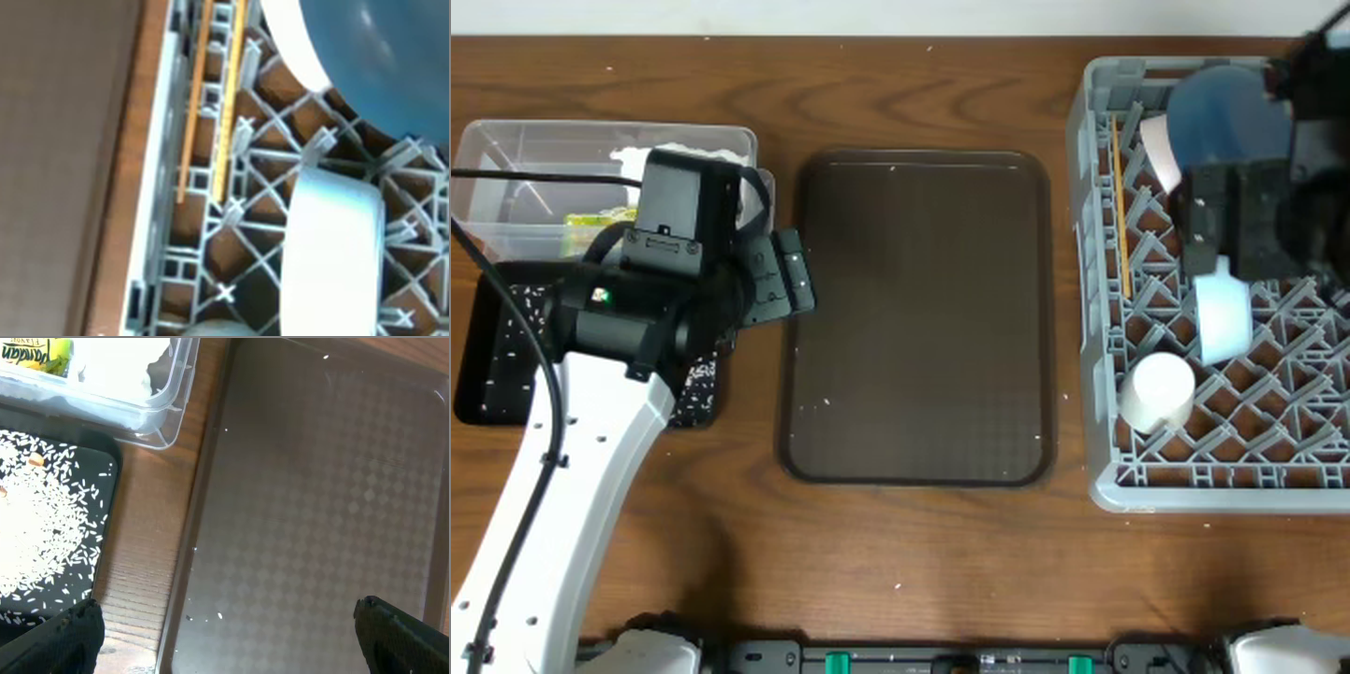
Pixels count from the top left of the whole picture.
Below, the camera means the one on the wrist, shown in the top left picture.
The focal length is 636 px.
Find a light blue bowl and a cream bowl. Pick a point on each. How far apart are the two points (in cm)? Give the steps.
Light blue bowl: pixel (332, 266), depth ~ 35.1 cm
Cream bowl: pixel (285, 12), depth ~ 39.3 cm
Gap in the image plane ~ 15.1 cm
Depth gap = 39.3 - 35.1 = 4.2 cm
Straight-line distance = sqrt(gap in the image plane**2 + depth gap**2) = sqrt(15.1**2 + 4.2**2) = 15.7 cm
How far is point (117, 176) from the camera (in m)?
0.490
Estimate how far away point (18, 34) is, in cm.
52.3
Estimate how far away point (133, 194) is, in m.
0.485
